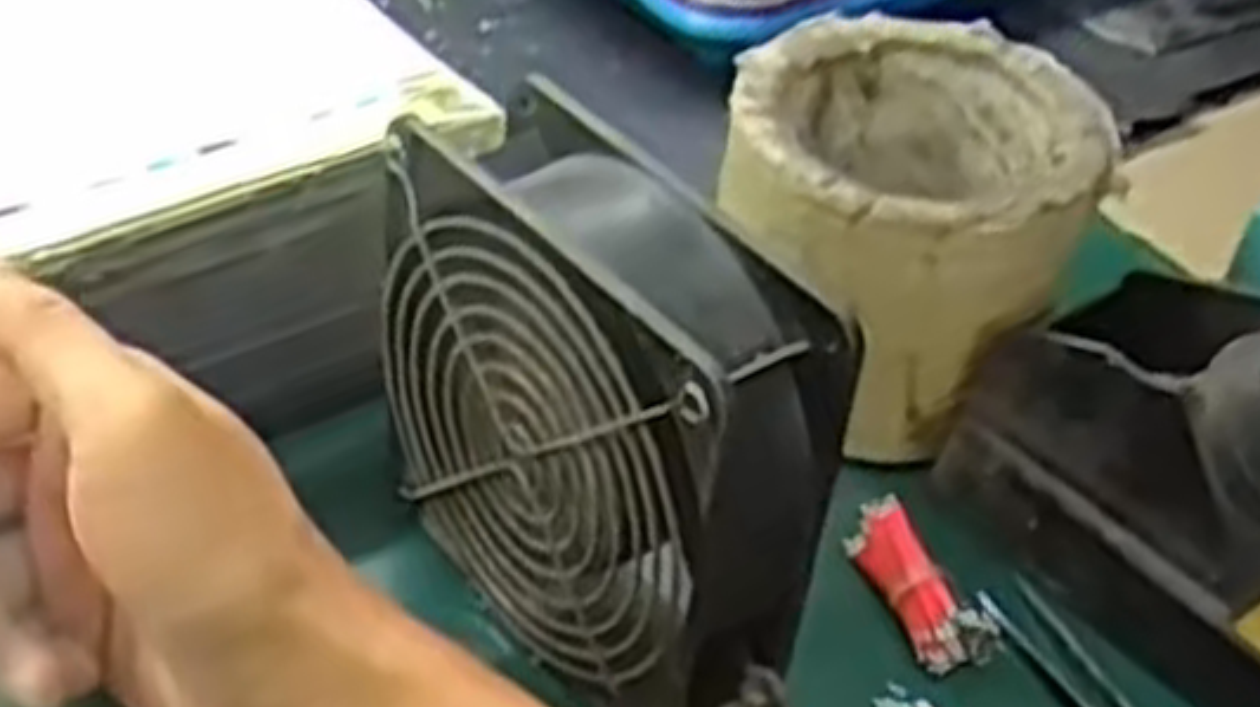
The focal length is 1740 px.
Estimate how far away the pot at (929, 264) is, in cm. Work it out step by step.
Endpoints: (910, 17), (910, 463)
Physical size ≈ 12.6 cm
Apparent size = 463 - 17 = 446 px
Depth = focal length · physical size / apparent size = 1740 · 12.6 / 446 = 49.2 cm
